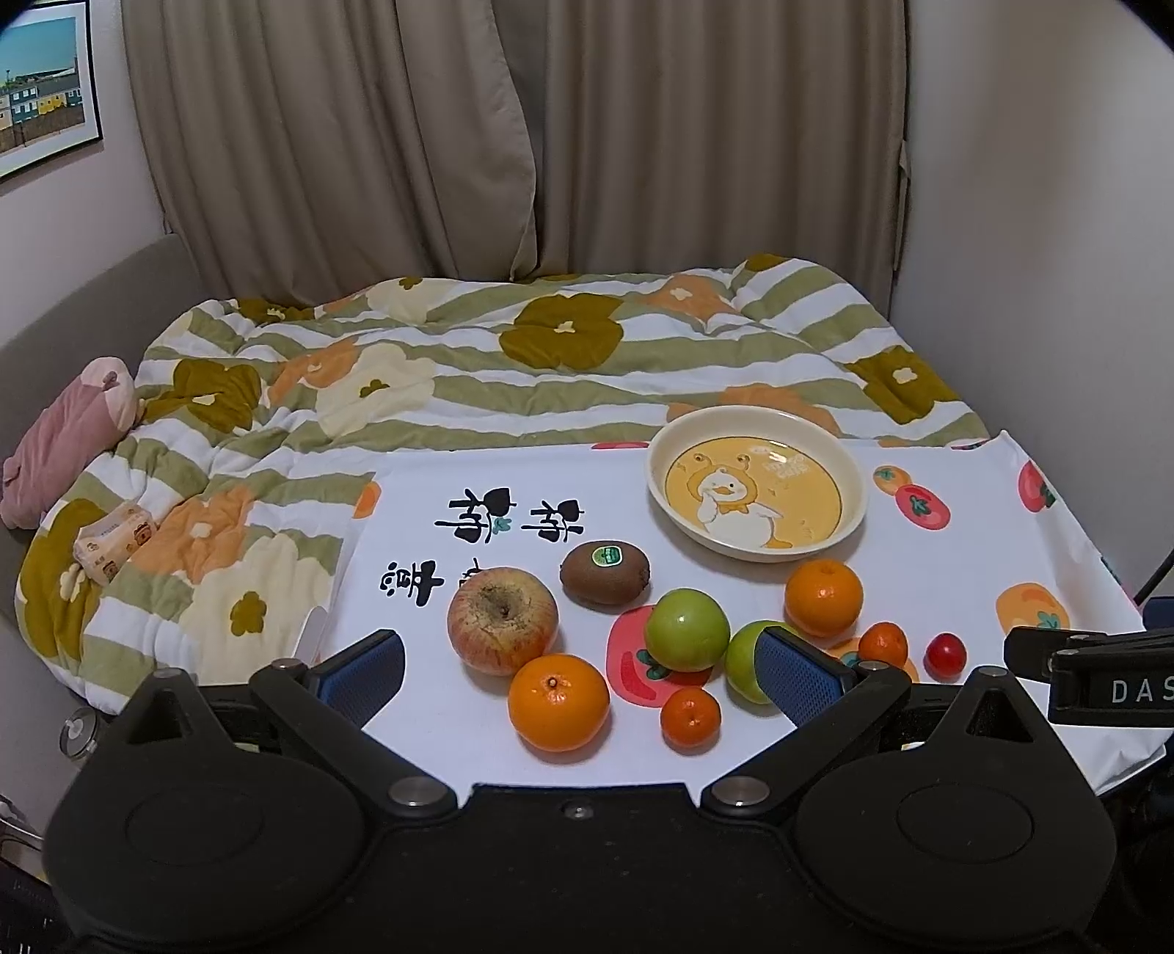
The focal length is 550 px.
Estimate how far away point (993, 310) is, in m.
0.915
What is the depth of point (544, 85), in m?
1.028
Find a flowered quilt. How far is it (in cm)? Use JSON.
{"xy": [441, 368], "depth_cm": 103.2}
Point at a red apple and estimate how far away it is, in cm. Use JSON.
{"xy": [503, 621], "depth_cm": 33.5}
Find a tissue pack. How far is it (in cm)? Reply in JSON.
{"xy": [114, 544], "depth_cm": 65.4}
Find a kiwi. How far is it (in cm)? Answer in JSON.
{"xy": [604, 574], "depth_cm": 38.8}
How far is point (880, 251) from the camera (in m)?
1.270
